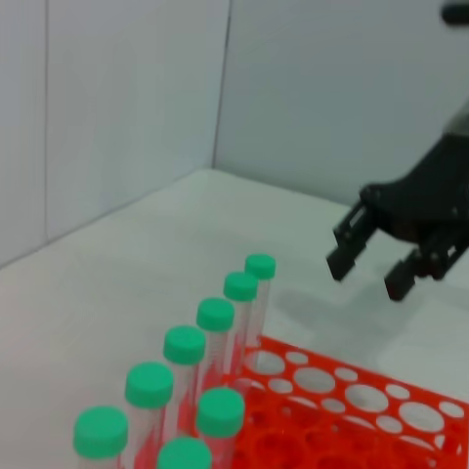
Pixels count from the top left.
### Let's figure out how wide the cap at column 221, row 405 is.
2.0 centimeters

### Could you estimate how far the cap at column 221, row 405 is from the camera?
26.4 centimeters

